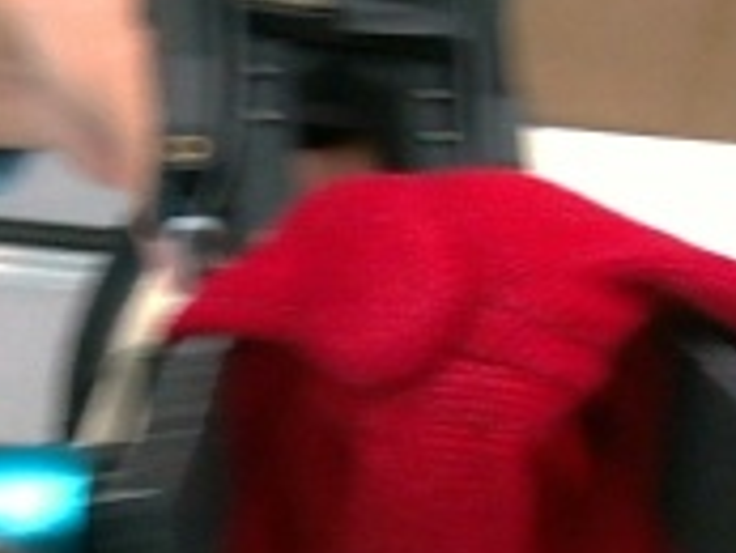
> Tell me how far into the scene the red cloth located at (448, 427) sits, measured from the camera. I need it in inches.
It's roughly 3.4 in from the lens.
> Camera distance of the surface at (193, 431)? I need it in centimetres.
The surface at (193, 431) sits about 7.9 cm away.
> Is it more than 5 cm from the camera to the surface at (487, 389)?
Yes
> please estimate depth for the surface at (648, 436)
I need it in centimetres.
It's about 9.6 cm away.
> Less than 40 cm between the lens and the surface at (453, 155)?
Yes
